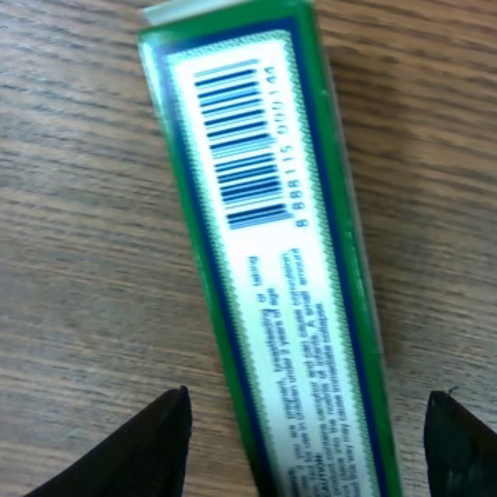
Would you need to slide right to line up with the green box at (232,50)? no
